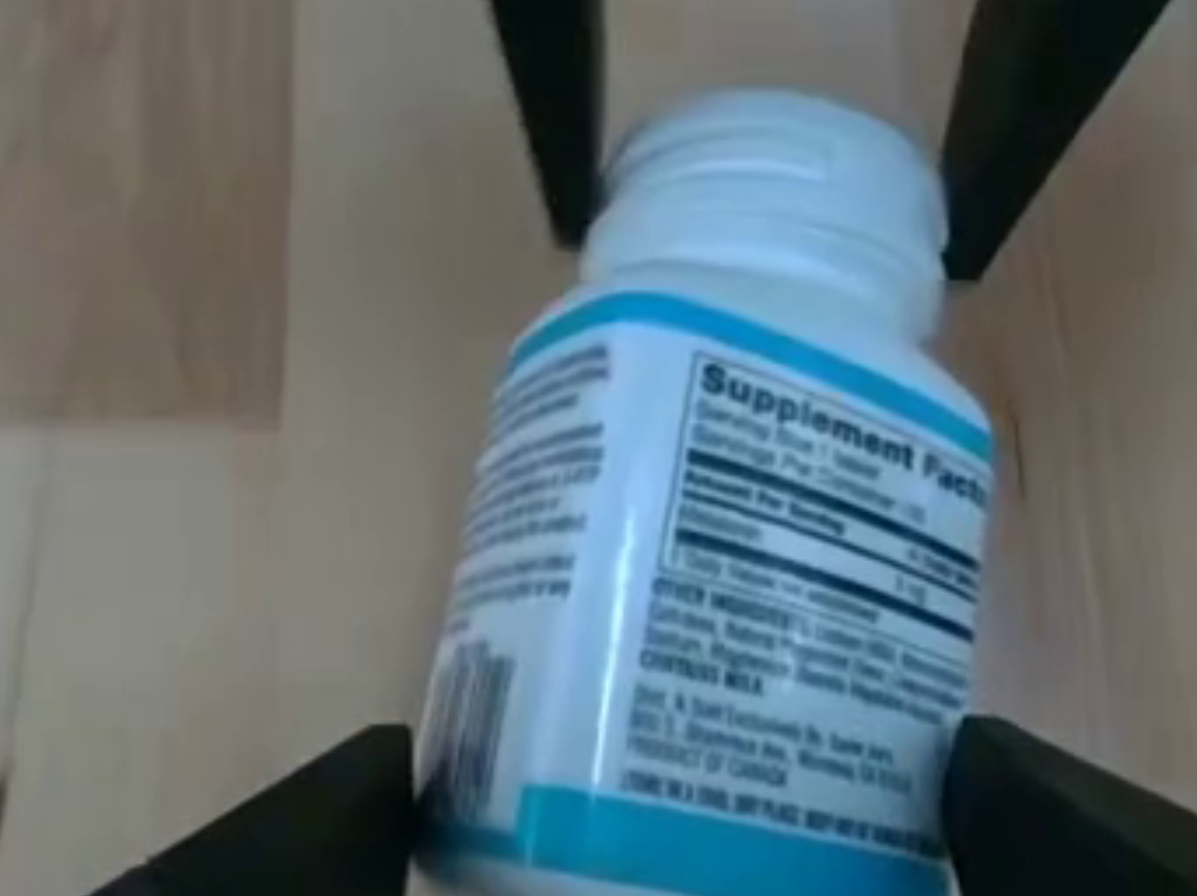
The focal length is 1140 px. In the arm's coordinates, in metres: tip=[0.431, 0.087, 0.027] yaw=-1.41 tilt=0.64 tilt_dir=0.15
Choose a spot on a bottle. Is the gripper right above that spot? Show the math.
Bottle: pixel (691, 715)
Where the gripper would land: (700, 773)
Offset right in the image: about -0.002 m
Offset up in the image: about 0.003 m
Image right, in the arm's axes = (cos(yaw), sin(yaw)) = (cos(-1.41), sin(-1.41)) = (0.160, -0.987)
Image up, in the arm's axes = (-sin(yaw), cos(yaw)) = (0.987, 0.160)
Move = offset right * image right + offset up * image up = -0.002 * (0.160, -0.987) + 0.003 * (0.987, 0.160) = (0.003, 0.002) m
Goal = tip + move = (0.431, 0.087) + (0.003, 0.002) = (0.434, 0.089) m
Length of the move = sqrt(0.003^2 + 0.002^2) = 0.004 m
Lined up (within 0.02 m)? 0.004 < 0.02, so yes
